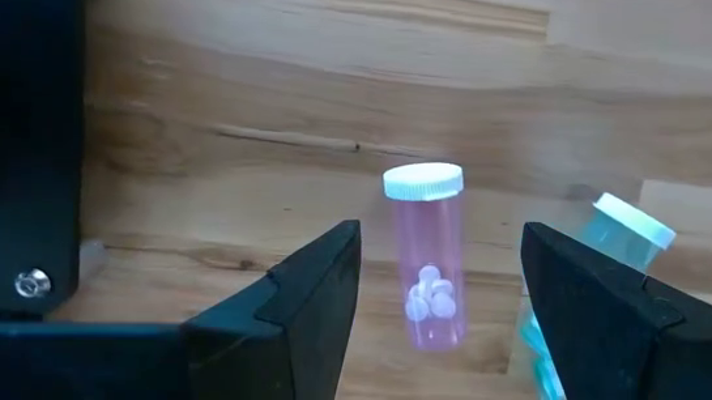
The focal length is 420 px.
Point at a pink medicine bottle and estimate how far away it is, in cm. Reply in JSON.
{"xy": [423, 184], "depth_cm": 14.6}
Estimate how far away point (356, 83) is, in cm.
15.5
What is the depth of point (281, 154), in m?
0.156
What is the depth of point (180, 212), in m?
0.157
